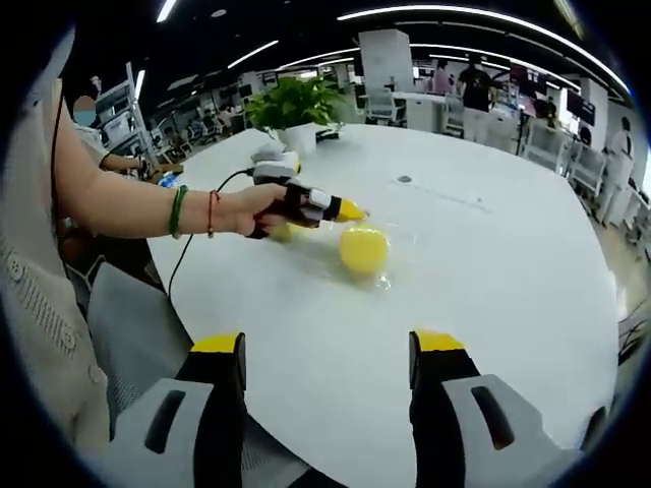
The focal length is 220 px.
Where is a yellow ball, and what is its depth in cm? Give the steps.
Pixel: (363, 249)
Edge pixels: (364, 227), (364, 276)
Size in the image = 276 - 227 = 49 px
Physical size: about 7.6 cm
Distance from the camera = focal length * physical size / size in the image = 220 * 7.6 / 49 = 34.1 cm
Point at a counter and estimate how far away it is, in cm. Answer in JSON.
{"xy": [489, 264], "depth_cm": 29.8}
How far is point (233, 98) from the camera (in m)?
4.31
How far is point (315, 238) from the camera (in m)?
0.42
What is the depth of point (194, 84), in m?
3.62
